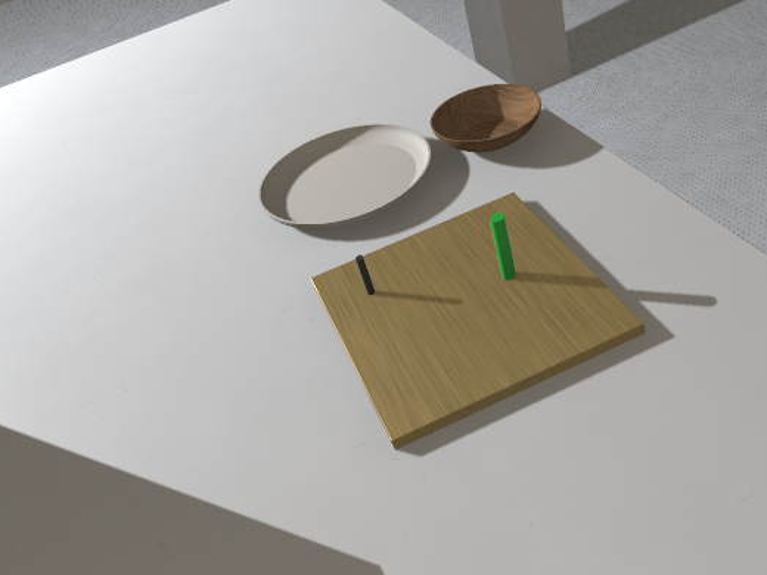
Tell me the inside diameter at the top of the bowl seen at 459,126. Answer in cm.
9.6

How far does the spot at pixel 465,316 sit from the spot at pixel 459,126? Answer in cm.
26.4

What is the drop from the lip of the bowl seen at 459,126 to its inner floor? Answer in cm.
2.4

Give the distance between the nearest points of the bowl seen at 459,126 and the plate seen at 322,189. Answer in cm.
1.0

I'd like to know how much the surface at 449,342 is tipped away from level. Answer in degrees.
0

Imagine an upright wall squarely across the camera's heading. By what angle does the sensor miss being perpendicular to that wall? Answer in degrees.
53

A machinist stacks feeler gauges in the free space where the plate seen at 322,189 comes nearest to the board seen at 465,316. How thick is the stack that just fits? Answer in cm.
4.3

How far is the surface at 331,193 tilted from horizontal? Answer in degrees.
0

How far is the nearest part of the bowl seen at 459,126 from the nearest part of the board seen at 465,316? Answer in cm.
5.9

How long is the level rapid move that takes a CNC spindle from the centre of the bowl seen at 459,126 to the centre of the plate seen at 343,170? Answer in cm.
13.4

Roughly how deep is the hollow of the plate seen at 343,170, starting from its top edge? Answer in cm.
1.2

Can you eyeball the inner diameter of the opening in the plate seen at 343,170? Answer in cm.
15.3

